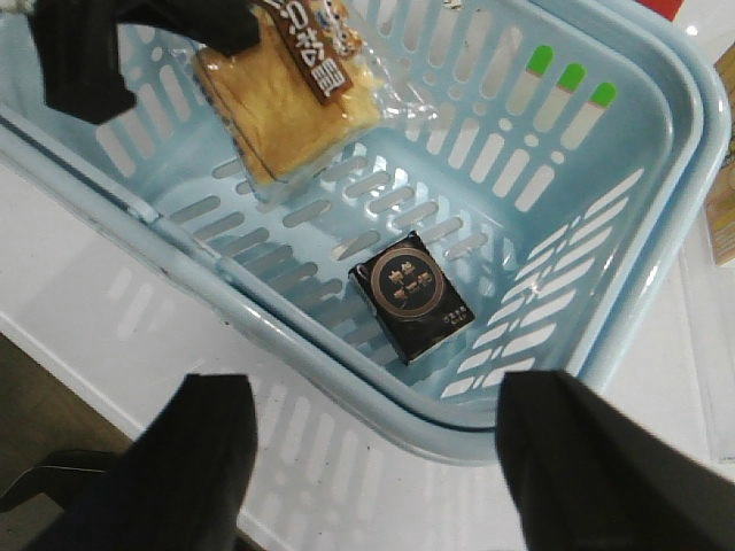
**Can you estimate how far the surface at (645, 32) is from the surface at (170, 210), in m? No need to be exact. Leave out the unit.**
0.31

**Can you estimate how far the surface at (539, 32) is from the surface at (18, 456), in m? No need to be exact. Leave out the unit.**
1.19

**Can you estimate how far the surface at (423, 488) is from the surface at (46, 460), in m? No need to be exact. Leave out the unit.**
0.92

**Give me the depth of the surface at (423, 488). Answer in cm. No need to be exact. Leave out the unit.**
36

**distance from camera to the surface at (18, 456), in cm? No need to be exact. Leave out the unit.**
108

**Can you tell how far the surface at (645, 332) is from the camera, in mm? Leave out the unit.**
415

